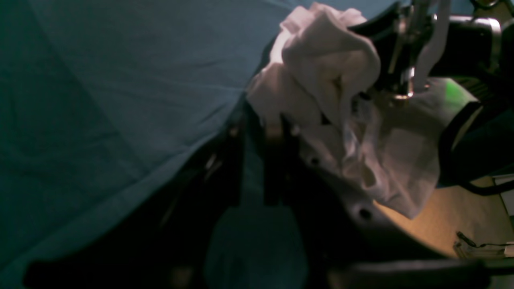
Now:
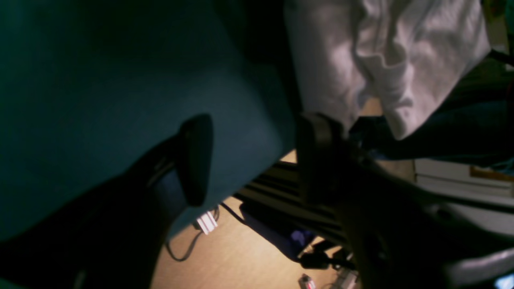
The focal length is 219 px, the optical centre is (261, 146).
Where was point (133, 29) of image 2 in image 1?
[214, 235]
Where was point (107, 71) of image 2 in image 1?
[208, 265]
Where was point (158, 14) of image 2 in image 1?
[224, 219]
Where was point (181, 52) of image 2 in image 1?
[240, 233]
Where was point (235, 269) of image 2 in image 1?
out of view
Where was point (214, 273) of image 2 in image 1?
out of view
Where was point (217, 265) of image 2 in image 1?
out of view
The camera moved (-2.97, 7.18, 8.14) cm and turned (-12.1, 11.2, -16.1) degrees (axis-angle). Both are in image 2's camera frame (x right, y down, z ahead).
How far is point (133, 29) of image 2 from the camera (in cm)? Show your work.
In image 1: (214, 235)
Lens distortion: small
Without the rotation = (214, 235) rotated by (12.1, -11.2, 16.1) degrees = (154, 167)
Shift in y = 167 - 29 = 138 px
Pixels from centre = 167 - 146 = 21 px
Depth = (focal length · move down - pixels from centre · move ahead) / shift = (219 · 7.18 - 21 · 8.14) / 138 = (1572.42 - 170.94) / 138 = 1401.48 / 138 = 10.2 cm
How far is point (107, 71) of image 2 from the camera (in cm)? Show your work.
In image 1: (208, 265)
Lens distortion: small
Without the rotation = (208, 265) rotated by (12.1, -11.2, 16.1) degrees = (141, 193)
Shift in y = 193 - 71 = 122 px
Pixels from centre = 193 - 146 = 47 px
Depth = (focal length · move down - pixels from centre · move ahead) / shift = (219 · 7.18 - 47 · 8.14) / 122 = (1572.42 - 382.58) / 122 = 1189.84 / 122 = 9.8 cm
